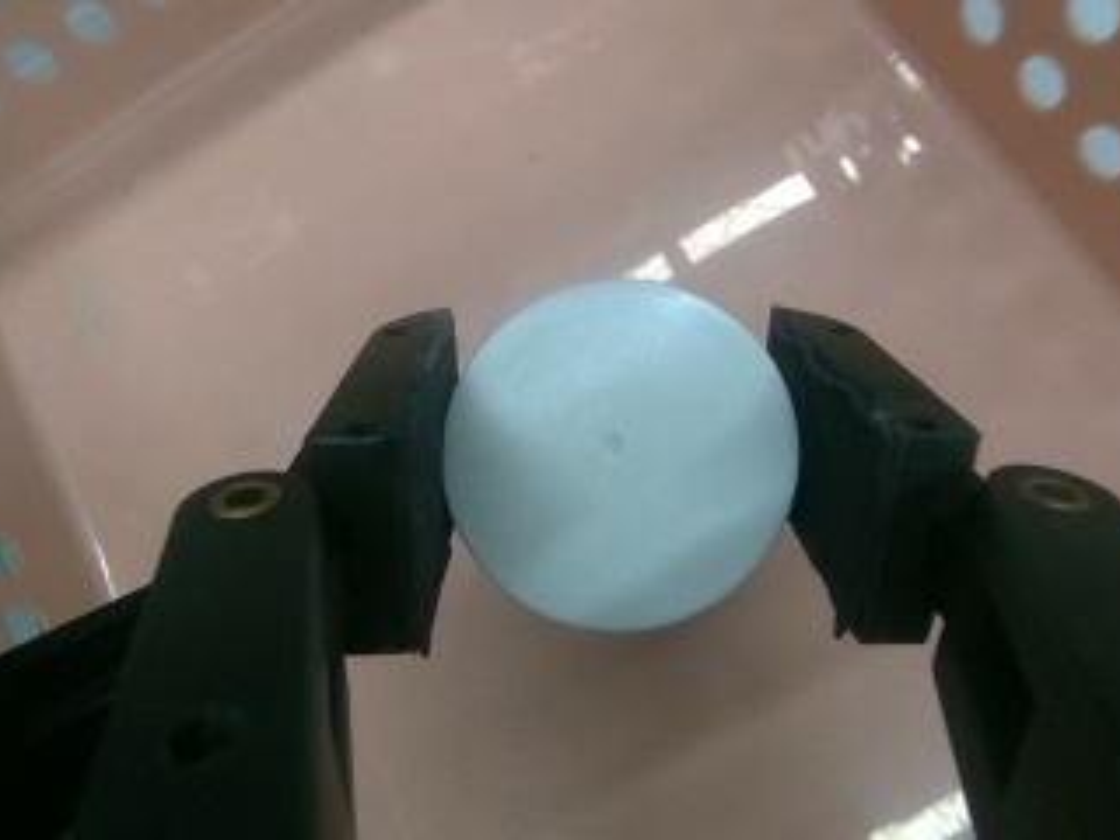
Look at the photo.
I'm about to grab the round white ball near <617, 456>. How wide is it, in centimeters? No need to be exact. Approx. 4 cm.
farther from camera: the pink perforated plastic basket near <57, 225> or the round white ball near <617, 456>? The pink perforated plastic basket.
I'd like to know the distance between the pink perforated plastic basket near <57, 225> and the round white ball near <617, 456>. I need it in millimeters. Approx. 158 mm.
